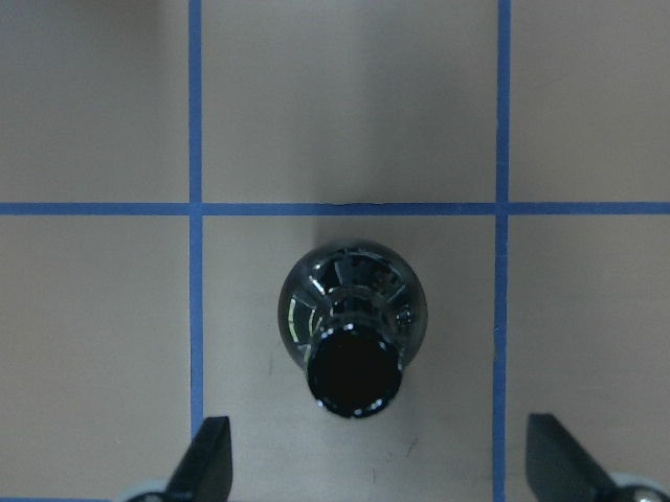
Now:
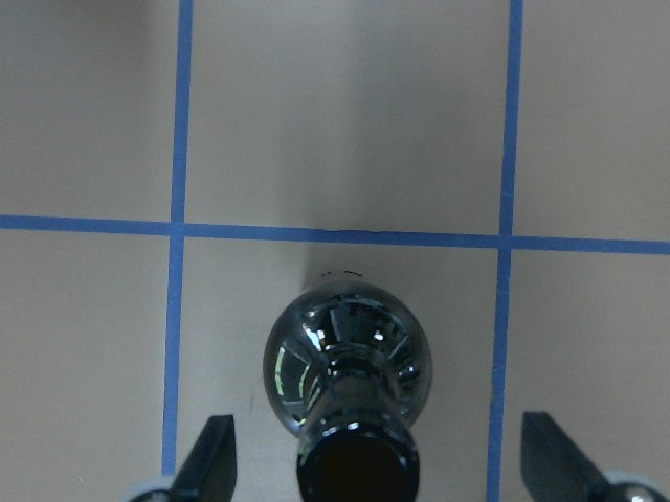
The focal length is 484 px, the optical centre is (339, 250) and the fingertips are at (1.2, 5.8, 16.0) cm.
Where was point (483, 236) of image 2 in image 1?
[480, 204]
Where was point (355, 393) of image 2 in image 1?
[351, 312]
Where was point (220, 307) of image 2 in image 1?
[239, 279]
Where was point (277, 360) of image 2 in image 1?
[290, 310]
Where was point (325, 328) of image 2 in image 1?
[329, 276]
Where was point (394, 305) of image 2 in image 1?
[394, 259]
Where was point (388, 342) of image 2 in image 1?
[388, 289]
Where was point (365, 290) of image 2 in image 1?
[367, 244]
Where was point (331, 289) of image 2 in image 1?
[335, 244]
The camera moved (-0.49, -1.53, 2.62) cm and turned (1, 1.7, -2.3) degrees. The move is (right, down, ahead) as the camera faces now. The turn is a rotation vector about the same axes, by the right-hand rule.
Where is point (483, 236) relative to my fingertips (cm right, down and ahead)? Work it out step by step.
In image 1: (480, 204)
Lens distortion: small
With the camera's turn undone = (480, 204) rotated by (-1, -1.7, 2.3) degrees = (466, 218)
Parallax in y = 218 - 236 = -18 px
Pixels from centre = 218 - 250 = -32 px
Depth = (focal length * move down - pixels from centre * move ahead) / parallax = (484 * (-1.53) - (-32) * 2.62) / (-18) = (-740.52 - (-83.84)) / (-18) = -656.68 / (-18) = 36.5 cm
Right of the camera = (x - centre x) * depth / focal length = (483 - 339) * 36.5 / 484 = 10.9 cm
Down from the camera = (y - centre y) * depth / focal length = (236 - 250) * 36.5 / 484 = -1.1 cm
From the fingertips = (right, down, depth) - fingertips = (10.9, -1.1, 36.5) - (1.2, 5.8, 16.0) = (9.7, -6.9, 20.5) cm
Between the fingers? no
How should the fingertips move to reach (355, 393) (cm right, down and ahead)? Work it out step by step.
In image 1: (351, 312)
Lens distortion: small
With the camera's turn undone = (351, 312) rotated by (-1, -1.7, 2.3) degrees = (334, 321)
Parallax in y = 321 - 393 = -72 px
Pixels from centre = 321 - 250 = 71 px
Depth = (focal length * move down - pixels from centre * move ahead) / parallax = (484 * (-1.53) - 71 * 2.62) / (-72) = (-740.52 - 186.02) / (-72) = -926.54 / (-72) = 12.9 cm
Right of the camera = (x - centre x) * depth / focal length = (355 - 339) * 12.9 / 484 = 0.4 cm
Down from the camera = (y - centre y) * depth / focal length = (393 - 250) * 12.9 / 484 = 3.8 cm
From the fingertips = (right, down, depth) - fingertips = (0.4, 3.8, 12.9) - (1.2, 5.8, 16.0) = (-0.8, -2.0, -3.1) cm
Between the fingers? no
